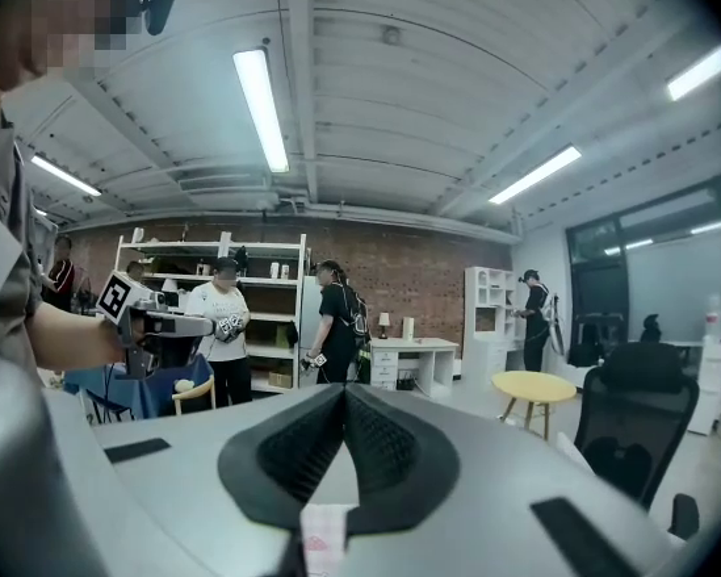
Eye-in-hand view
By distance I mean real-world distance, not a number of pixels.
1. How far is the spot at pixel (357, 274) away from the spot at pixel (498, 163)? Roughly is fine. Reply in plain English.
The distance of the spot at pixel (357, 274) from the spot at pixel (498, 163) is about 232 cm.
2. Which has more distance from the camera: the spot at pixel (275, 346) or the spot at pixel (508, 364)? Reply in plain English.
Out of the spot at pixel (508, 364) and the spot at pixel (275, 346), the one further from the camera is the spot at pixel (508, 364).
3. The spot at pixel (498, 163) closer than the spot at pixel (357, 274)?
yes
